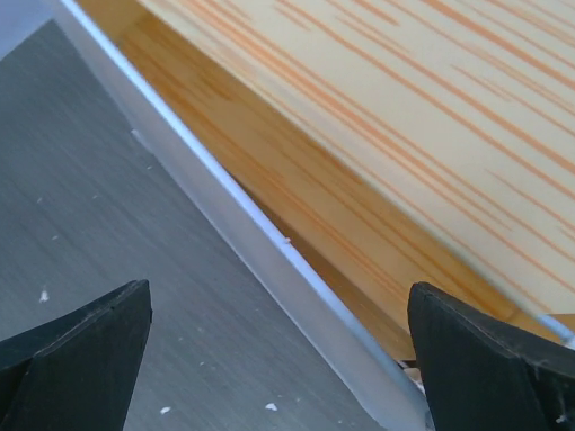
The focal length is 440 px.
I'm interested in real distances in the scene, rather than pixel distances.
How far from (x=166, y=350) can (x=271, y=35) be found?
361 mm

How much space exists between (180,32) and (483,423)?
182 millimetres

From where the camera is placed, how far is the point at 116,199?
1.710 feet

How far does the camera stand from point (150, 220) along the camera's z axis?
50.8cm

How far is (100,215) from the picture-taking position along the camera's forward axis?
515 mm

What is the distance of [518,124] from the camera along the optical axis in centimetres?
16.5

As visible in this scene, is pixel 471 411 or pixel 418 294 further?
pixel 418 294

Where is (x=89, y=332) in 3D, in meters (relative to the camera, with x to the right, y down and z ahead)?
(-0.047, 0.028, 0.102)

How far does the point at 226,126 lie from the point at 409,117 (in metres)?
0.224

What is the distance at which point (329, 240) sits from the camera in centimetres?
32.3

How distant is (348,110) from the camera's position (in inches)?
6.78

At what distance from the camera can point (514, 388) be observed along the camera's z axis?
3.10 inches

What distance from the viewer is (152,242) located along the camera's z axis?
498 millimetres

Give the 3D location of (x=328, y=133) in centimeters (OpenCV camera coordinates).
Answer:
(1.5, -3.1, 16.9)

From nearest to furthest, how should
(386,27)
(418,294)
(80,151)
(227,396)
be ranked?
(418,294), (386,27), (227,396), (80,151)

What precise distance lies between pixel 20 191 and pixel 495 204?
0.551 metres

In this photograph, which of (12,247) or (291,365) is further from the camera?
(12,247)

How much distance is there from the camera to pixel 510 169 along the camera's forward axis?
158 mm

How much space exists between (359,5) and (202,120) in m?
0.207

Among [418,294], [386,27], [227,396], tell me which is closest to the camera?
[418,294]

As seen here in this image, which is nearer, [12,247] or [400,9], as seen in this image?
[400,9]

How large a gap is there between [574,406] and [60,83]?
2.171ft

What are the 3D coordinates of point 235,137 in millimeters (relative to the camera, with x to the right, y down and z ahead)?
(-43, -63, 364)
